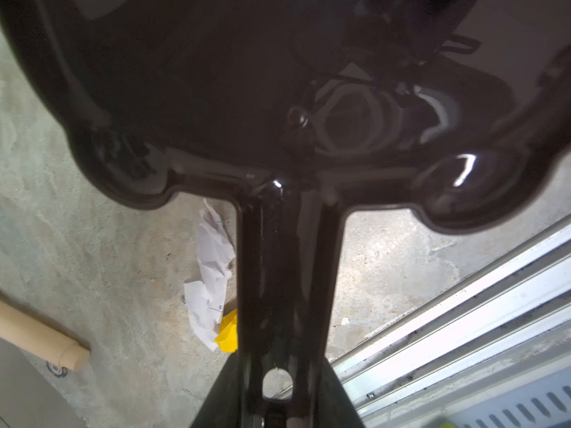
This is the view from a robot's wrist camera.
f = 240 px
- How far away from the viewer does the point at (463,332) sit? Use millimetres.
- 197mm
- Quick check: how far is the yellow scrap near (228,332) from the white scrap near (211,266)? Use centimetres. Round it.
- 6cm
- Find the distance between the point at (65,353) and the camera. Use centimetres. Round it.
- 29cm
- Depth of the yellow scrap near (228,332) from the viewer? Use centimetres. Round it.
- 21cm
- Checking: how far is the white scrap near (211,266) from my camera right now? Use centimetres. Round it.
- 22cm
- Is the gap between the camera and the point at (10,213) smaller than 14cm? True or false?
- False
